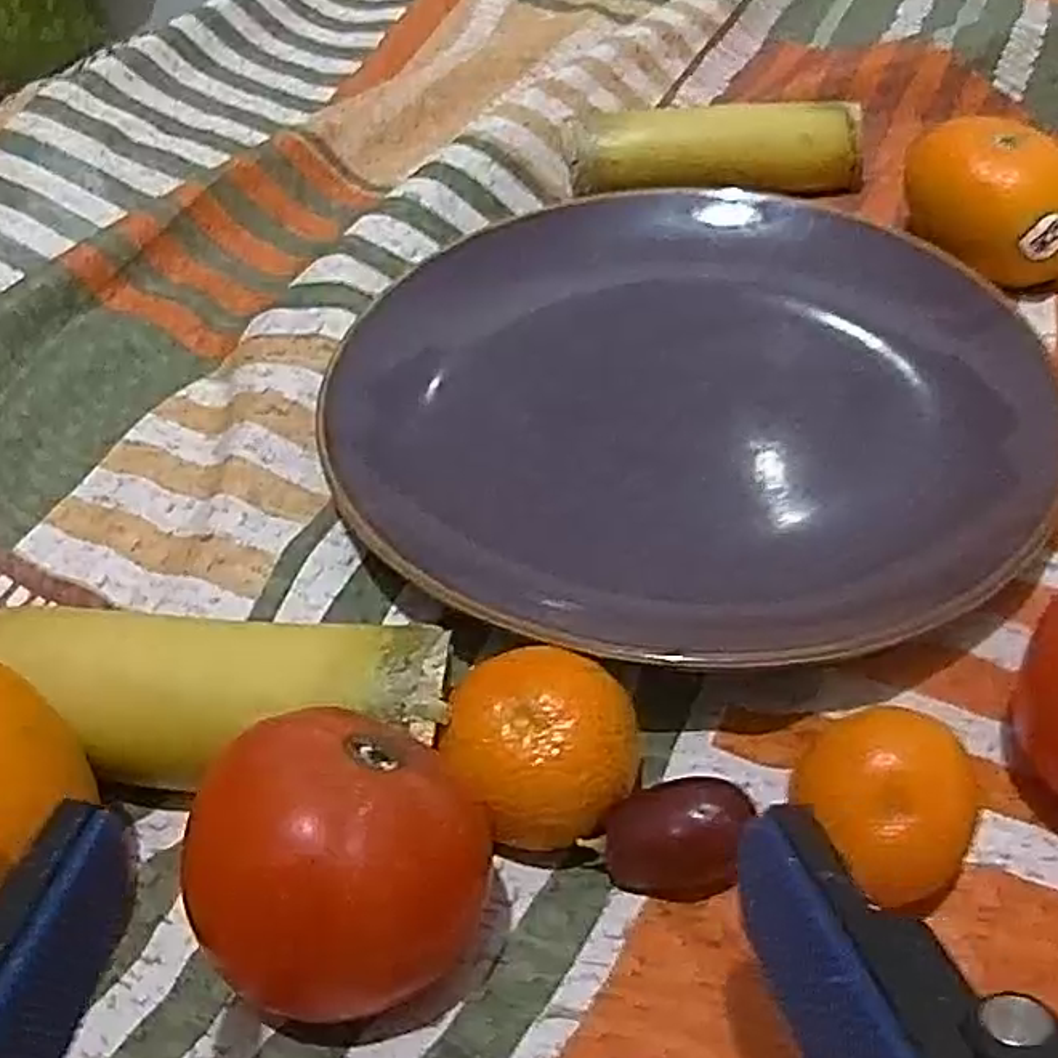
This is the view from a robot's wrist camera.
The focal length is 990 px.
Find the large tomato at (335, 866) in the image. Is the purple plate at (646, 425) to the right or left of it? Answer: right
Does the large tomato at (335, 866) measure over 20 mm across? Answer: yes
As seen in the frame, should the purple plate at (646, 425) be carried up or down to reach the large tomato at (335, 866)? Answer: down
